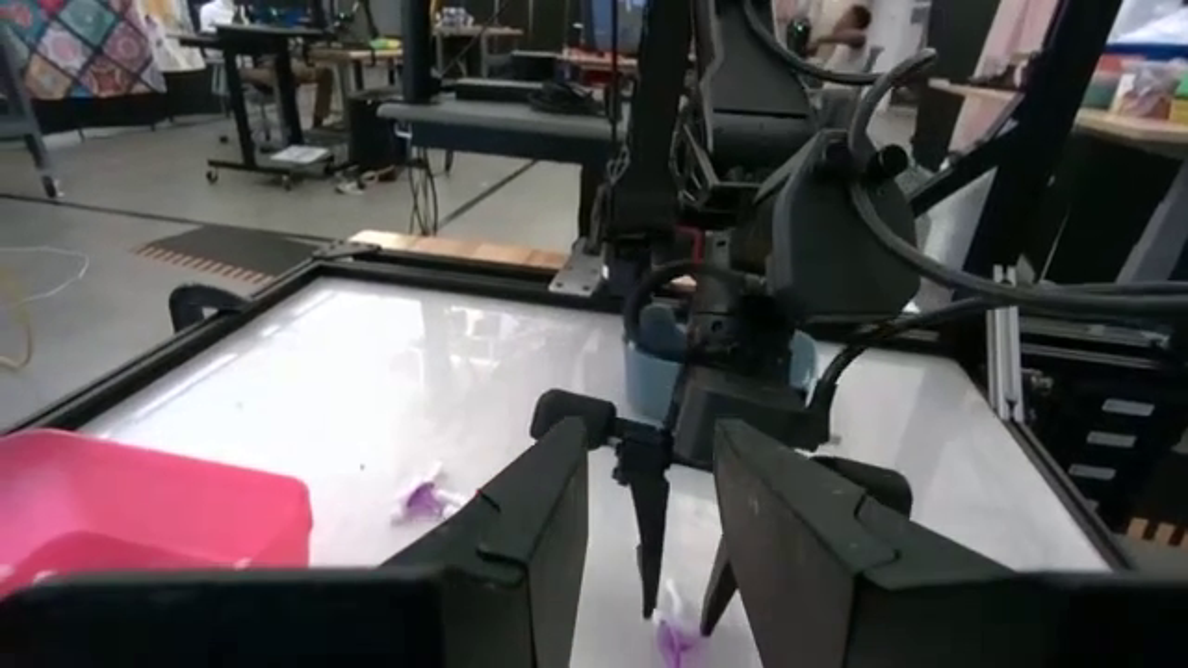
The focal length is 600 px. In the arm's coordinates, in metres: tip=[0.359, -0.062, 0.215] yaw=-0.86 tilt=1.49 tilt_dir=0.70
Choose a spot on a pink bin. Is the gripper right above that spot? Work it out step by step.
Pink bin: at (114, 507)
Going straight down, the gripper lands: below the picture
Error right in the picture ≈ -0.270 m
Error up in the picture ≈ 0.176 m
Picture right, in the arm's axes = (cos(yaw), sin(yaw)) = (cos(-0.86), sin(-0.86)) = (0.652, -0.758)
Picture up, in the arm's axes = (-sin(yaw), cos(yaw)) = (0.758, 0.652)
Move = error right · picture right + error up · picture up = -0.270 · (0.652, -0.758) + 0.176 · (0.758, 0.652) = (-0.043, 0.319) m
Target = tip + move = (0.359, -0.062) + (-0.043, 0.319) = (0.316, 0.257) m
Distance to move = √((-0.043)² + 0.319²) = 0.322 m
Lined up (within 0.02 m)? 0.322 ≥ 0.02, so no
